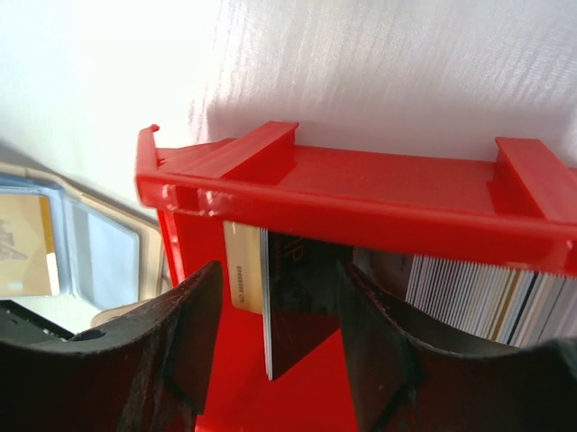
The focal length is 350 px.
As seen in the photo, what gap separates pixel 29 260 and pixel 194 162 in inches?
7.99

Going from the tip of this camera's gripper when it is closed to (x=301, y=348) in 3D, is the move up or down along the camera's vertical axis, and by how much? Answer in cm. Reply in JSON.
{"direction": "down", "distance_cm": 3.9}

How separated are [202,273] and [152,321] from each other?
41 mm

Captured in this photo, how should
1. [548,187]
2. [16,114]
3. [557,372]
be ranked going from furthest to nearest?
[16,114], [548,187], [557,372]

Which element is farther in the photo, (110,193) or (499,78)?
(110,193)

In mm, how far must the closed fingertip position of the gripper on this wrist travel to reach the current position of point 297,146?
53

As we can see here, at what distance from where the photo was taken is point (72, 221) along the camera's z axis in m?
0.226

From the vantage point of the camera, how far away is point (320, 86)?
0.473 ft

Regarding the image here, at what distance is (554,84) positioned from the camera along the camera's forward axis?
11.8 cm

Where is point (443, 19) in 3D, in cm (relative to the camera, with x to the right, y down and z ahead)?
(5.3, -6.9, 12.0)

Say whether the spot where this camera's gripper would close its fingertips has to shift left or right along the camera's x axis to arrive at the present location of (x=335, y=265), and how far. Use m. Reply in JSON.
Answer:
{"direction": "right", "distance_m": 0.023}

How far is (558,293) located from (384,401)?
0.238 ft

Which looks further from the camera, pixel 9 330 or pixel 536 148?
pixel 9 330

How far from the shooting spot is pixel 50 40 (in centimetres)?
17.9

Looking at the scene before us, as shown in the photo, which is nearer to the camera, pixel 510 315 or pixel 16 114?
pixel 510 315

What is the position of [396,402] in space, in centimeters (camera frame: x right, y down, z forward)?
(2.2, 3.8, 7.3)

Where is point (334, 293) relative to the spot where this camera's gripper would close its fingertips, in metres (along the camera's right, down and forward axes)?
(0.024, 0.012, 0.004)

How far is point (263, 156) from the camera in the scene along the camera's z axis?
0.123 meters

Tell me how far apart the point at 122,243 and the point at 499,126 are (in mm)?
209

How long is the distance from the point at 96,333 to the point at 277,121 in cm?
11.2

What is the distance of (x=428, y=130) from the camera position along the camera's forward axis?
138 mm

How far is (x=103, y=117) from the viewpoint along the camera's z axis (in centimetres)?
18.9

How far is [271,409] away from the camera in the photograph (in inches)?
6.18

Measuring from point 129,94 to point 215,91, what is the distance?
0.165 ft

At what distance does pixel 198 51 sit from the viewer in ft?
0.509

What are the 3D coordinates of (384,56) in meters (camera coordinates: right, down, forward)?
(0.036, -0.061, 0.132)

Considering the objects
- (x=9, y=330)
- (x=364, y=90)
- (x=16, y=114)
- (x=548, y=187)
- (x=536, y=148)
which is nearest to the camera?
(x=548, y=187)
